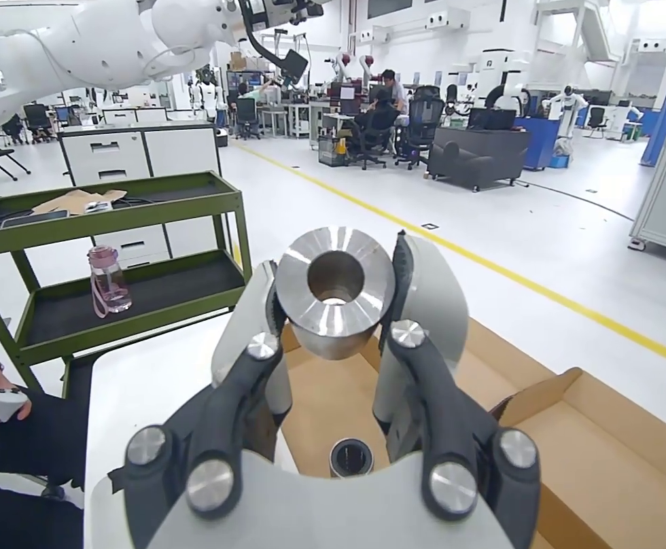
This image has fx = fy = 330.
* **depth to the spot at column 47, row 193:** 95.5 centimeters
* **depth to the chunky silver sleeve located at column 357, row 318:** 10.5 centimeters
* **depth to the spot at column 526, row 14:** 437.1 centimeters
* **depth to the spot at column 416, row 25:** 563.8 centimeters
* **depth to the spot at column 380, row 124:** 428.8 centimeters
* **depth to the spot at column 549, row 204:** 290.1 centimeters
